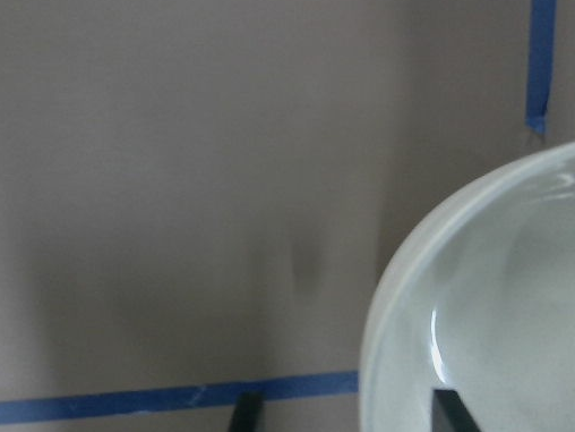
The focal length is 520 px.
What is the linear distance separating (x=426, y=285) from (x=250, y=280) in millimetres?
70

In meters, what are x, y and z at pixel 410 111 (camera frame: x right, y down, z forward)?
(0.046, -0.039, 0.196)

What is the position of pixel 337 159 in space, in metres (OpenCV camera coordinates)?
(0.019, -0.021, 0.198)

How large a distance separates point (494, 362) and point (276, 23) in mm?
160

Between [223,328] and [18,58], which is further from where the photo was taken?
[223,328]

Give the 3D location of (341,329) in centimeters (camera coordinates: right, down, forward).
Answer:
(2.2, 4.6, 21.1)

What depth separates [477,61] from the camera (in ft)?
0.638

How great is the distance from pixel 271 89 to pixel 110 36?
5.8cm

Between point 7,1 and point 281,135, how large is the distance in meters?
0.102

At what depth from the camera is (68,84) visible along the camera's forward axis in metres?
0.187

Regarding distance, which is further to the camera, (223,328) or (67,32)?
(223,328)

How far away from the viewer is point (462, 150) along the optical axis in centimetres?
20.0

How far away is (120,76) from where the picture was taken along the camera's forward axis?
188mm

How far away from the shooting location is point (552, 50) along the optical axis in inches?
7.70

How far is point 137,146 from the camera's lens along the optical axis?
0.193m

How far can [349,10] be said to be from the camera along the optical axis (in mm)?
188

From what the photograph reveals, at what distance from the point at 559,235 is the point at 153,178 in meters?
0.162

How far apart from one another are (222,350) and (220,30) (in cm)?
12.1

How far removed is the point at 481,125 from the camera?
0.199 meters

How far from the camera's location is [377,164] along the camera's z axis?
0.654 ft
